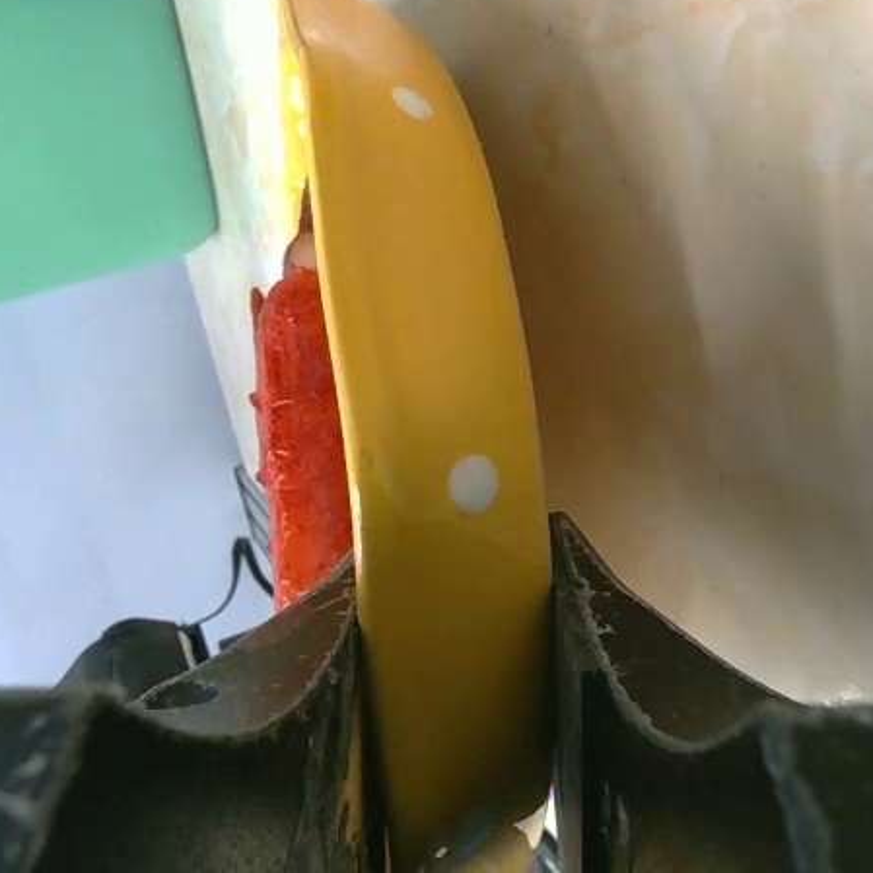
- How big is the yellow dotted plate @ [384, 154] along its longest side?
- Approximately 12 cm.
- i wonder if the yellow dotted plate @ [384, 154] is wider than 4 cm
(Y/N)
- N.
